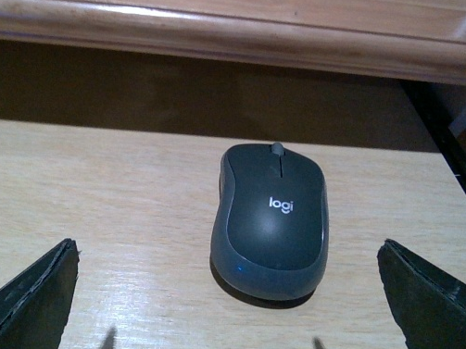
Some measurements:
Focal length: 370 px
hand lateral shift for the mouse seen at (270, 238) = Right 1.0 in
the mouse seen at (270, 238) forward separation from the jaw tips along the tool axis = 1.9 in
